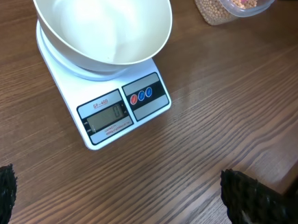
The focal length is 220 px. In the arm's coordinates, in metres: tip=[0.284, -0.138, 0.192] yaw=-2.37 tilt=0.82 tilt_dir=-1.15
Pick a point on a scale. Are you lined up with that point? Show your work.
Scale: at (130, 107)
Spot straight below the gripper: (66, 172)
Offset right in the picture ≈ 0.080 m
Offset up in the picture ≈ 0.090 m
Picture right, in the arm's axes = (cos(yaw), sin(yaw)) = (cos(-2.37), sin(-2.37)) = (-0.717, -0.697)
Picture up, in the arm's axes = (-sin(yaw), cos(yaw)) = (0.697, -0.717)
Move = offset right × picture right + offset up × picture up = 0.080 × (-0.717, -0.697) + 0.090 × (0.697, -0.717) = (0.005, -0.120) m
Goal = tip + move = (0.284, -0.138) + (0.005, -0.120) = (0.289, -0.258) m
Length of the move = √(0.005² + (-0.120)²) = 0.120 m
Lined up (within 0.02 m)? 0.120 ≥ 0.02, so no
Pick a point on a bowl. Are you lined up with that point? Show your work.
Bowl: at (109, 32)
Spot straight below the gripper: (66, 172)
Offset right in the picture ≈ 0.040 m
Offset up in the picture ≈ 0.189 m
Picture right, in the arm's axes = (cos(yaw), sin(yaw)) = (cos(-2.37), sin(-2.37)) = (-0.717, -0.697)
Picture up, in the arm's axes = (-sin(yaw), cos(yaw)) = (0.697, -0.717)
Move = offset right × picture right + offset up × picture up = 0.040 × (-0.717, -0.697) + 0.189 × (0.697, -0.717) = (0.103, -0.163) m
Goal = tip + move = (0.284, -0.138) + (0.103, -0.163) = (0.387, -0.301) m
Length of the move = √(0.103² + (-0.163)²) = 0.193 m
Lined up (within 0.02 m)? 0.193 ≥ 0.02, so no
